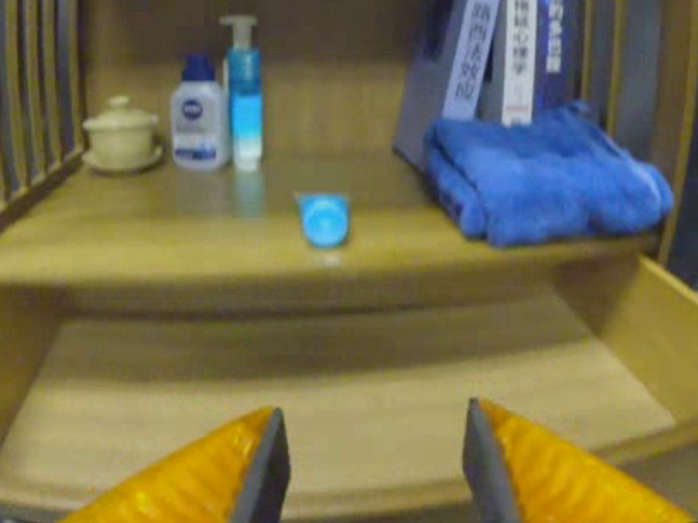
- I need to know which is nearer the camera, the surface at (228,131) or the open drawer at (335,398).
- The open drawer at (335,398), by the look of it.
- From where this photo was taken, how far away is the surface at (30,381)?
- That's 0.401 metres.
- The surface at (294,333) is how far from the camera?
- The depth is 0.499 metres.
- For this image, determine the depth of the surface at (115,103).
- It's 0.550 metres away.
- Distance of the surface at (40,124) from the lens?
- It's roughly 0.474 metres from the lens.
